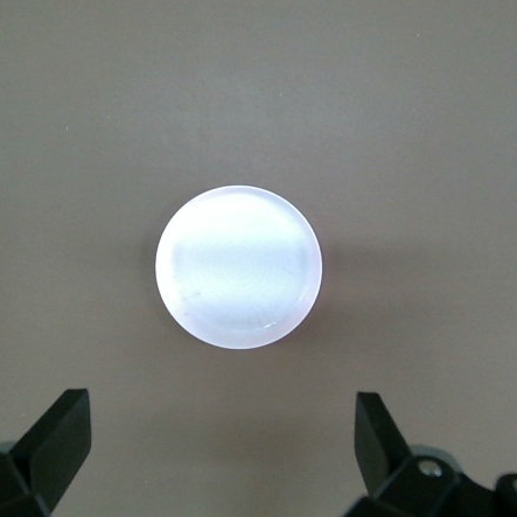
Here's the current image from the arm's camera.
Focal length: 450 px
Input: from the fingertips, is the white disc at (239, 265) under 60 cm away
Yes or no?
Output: Yes.
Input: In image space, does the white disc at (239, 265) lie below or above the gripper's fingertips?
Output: Above.
